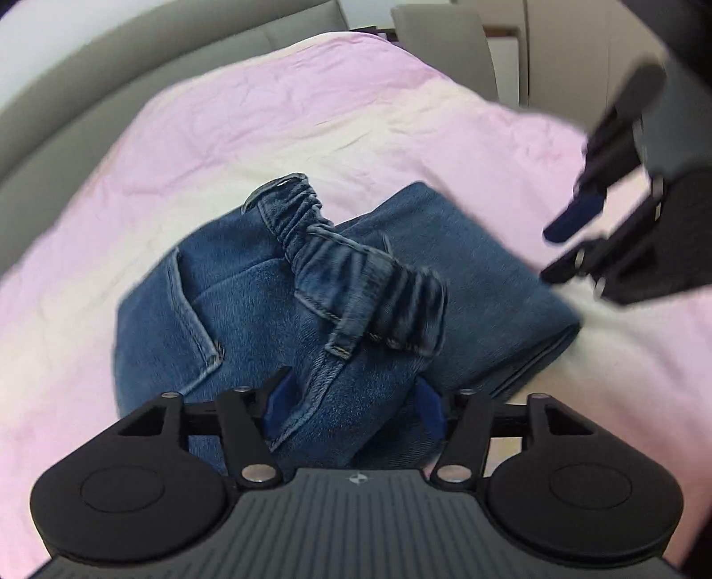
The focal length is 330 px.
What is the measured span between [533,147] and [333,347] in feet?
1.42

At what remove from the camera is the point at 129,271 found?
0.35 m

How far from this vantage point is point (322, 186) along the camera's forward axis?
386 millimetres

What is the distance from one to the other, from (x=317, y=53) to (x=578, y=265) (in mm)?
798

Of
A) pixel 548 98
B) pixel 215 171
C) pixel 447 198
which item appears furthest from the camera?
pixel 548 98

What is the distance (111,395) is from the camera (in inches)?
9.36

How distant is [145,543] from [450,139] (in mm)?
492

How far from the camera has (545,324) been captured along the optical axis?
7.33 inches

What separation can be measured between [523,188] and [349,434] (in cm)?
32.3

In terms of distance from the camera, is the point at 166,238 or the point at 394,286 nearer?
the point at 394,286

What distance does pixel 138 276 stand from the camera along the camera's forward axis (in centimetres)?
33.9

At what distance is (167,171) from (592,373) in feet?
2.25

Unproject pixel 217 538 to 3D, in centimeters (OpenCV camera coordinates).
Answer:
(-2.3, 4.1, 4.1)

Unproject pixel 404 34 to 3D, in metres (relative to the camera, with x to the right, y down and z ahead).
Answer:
(0.143, -0.783, 0.758)

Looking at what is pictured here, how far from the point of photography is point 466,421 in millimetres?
81

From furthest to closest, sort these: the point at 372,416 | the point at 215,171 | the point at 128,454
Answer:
the point at 215,171 → the point at 372,416 → the point at 128,454

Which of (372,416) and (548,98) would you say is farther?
(548,98)

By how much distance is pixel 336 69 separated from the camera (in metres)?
0.62

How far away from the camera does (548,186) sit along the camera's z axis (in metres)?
0.32

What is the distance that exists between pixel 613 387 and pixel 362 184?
33.0cm

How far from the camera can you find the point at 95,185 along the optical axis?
57.9 cm

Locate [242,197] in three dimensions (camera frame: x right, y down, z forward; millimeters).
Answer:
(-150, -129, 404)

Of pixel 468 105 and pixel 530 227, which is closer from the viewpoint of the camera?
pixel 530 227
